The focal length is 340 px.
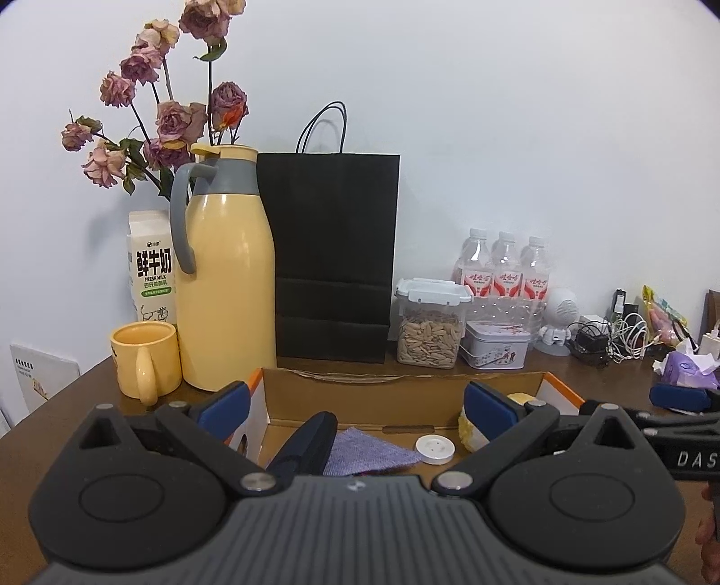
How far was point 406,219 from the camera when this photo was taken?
0.601m

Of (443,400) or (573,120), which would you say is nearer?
(443,400)

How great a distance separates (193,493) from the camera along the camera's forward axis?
0.051m

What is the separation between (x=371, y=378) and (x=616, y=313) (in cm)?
63.5

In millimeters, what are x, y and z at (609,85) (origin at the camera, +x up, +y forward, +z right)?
(519, 509, 606)

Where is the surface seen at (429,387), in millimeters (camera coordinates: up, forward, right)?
(-91, 340, 75)

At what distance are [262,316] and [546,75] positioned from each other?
0.739m

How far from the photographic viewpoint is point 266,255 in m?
0.412

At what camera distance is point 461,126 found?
55.5 cm

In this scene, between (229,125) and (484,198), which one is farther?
(484,198)

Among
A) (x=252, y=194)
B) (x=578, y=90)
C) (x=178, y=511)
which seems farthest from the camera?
(x=578, y=90)

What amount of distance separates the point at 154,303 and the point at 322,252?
28.1 centimetres

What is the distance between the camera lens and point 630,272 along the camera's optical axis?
2.022 ft

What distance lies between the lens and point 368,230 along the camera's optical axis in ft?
1.621

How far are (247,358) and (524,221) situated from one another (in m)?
0.557

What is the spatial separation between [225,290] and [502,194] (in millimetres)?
522

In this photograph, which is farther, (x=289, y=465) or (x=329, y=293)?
(x=329, y=293)

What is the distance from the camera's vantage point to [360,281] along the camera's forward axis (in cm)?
51.2

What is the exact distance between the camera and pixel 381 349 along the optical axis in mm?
529

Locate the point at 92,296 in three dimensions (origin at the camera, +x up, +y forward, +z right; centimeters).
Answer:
(1.0, 63.2, -64.6)

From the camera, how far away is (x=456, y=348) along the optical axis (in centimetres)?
51.1

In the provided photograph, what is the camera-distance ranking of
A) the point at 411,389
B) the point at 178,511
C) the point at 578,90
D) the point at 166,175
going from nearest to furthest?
the point at 178,511 < the point at 411,389 < the point at 166,175 < the point at 578,90

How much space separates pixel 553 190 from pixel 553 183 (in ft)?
0.047
